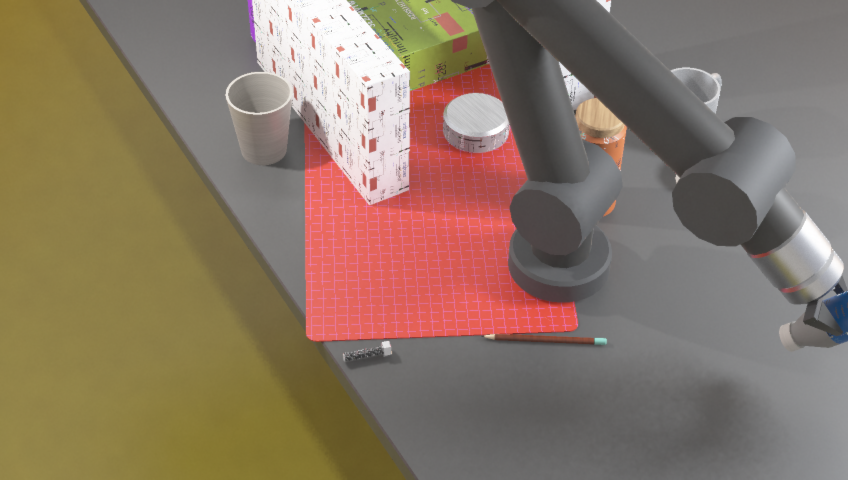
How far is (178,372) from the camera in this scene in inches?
102.96

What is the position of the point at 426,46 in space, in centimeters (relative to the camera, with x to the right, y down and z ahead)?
(0.3, -25.3, 191.8)

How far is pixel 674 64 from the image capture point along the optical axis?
2004 mm

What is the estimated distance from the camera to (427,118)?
1916 millimetres

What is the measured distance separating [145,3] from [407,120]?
0.549m

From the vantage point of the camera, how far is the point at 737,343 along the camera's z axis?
1.653 m

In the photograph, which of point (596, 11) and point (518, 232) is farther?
point (518, 232)

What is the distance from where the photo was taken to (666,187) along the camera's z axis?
183.2 centimetres

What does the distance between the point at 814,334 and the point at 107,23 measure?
3.524 ft

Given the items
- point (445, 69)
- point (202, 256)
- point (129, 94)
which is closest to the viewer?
point (445, 69)

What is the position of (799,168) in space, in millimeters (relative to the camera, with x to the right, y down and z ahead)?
(475, -90, 1859)

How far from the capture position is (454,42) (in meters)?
1.936

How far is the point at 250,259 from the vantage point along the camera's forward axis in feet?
9.229

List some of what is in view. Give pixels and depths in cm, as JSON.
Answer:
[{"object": "cup", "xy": [266, 127], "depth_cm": 179.6}, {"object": "bolt", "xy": [369, 352], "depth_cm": 162.4}]

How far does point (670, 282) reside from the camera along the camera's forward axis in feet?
5.636

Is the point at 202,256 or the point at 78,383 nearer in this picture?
the point at 78,383

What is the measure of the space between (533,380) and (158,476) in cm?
104.5

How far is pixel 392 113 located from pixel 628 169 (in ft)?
1.086
